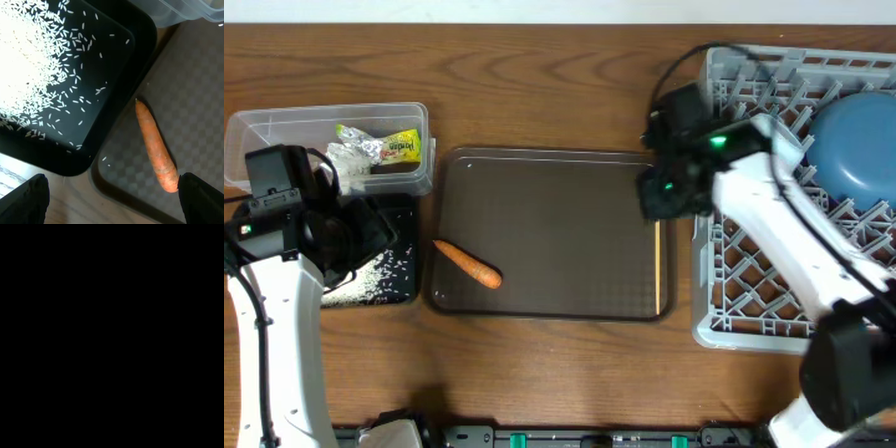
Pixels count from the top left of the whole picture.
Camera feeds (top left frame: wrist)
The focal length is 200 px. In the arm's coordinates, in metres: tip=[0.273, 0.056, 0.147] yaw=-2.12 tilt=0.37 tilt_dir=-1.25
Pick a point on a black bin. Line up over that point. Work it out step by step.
Black bin: pixel (117, 93)
Spot straight below the gripper: (79, 118)
Error right in the picture ~ 0.044 m
Error up in the picture ~ 0.030 m
Picture right, in the arm's axes = (cos(yaw), sin(yaw)) = (cos(-2.12), sin(-2.12)) = (-0.522, -0.853)
Picture up, in the arm's axes = (-sin(yaw), cos(yaw)) = (0.853, -0.522)
Move = error right * picture right + error up * picture up = 0.044 * (-0.522, -0.853) + 0.030 * (0.853, -0.522) = (0.003, -0.053) m
New position = tip + move = (0.273, 0.056) + (0.003, -0.053) = (0.276, 0.003) m
Distance to move = sqrt(0.003**2 + (-0.053)**2) = 0.053 m
Already lined up (within 0.02 m)? 0.053 >= 0.02, so no
